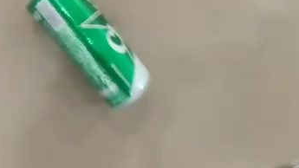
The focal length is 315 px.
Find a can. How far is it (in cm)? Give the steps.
Pixel: (87, 52)
Endpoints: (71, 58), (110, 24)
Span in pixels = √((110 - 71)² + (58 - 24)²) = 52 px
Actual span ≈ 4.8 cm
Depth = focal length × actual span / span in pixels = 315 × 4.8 / 52 = 29.1 cm
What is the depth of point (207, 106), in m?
0.368
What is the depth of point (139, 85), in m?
0.293
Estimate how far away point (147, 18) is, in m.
0.331
